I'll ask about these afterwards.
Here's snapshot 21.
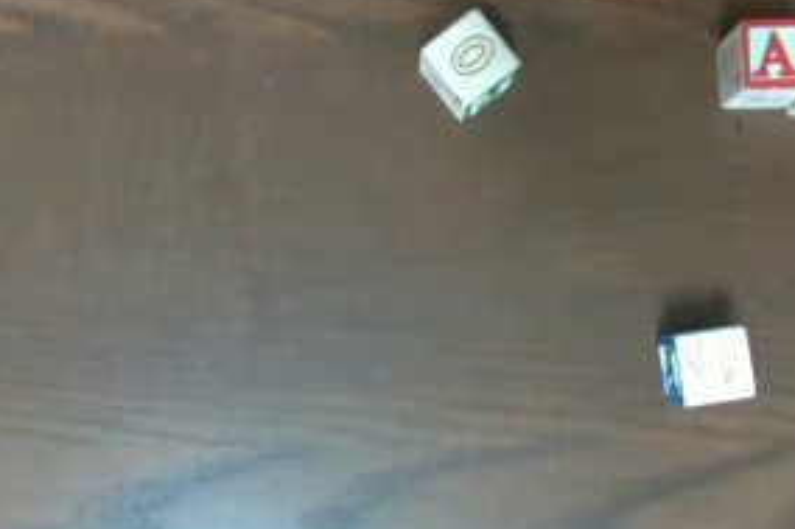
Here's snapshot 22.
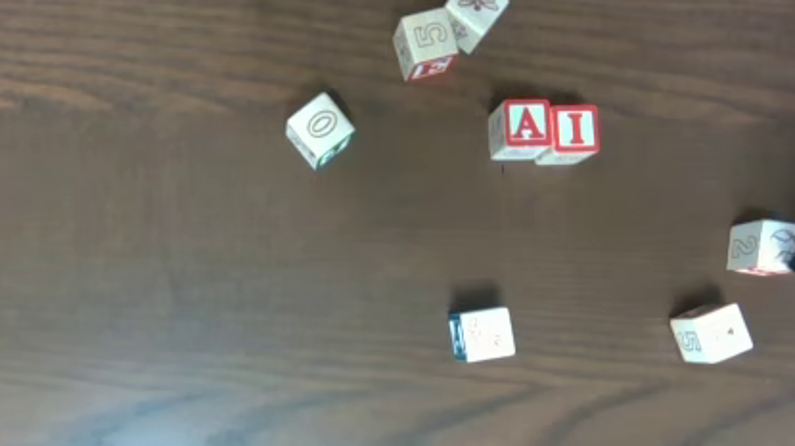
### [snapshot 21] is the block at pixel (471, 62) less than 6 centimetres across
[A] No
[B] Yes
B

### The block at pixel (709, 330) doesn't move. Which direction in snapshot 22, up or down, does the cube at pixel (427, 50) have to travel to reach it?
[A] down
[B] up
A

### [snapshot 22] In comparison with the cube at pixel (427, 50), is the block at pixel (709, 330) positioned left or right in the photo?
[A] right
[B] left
A

